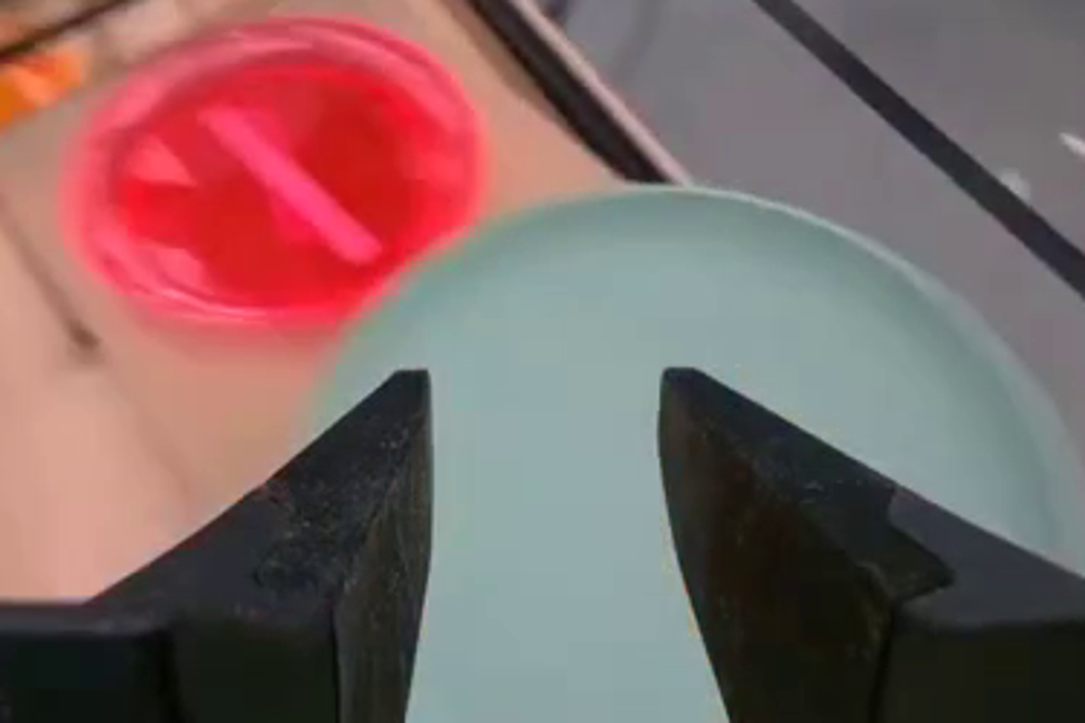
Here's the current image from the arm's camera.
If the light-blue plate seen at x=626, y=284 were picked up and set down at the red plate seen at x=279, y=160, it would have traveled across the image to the left.
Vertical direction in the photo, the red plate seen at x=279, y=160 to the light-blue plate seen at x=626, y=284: down.
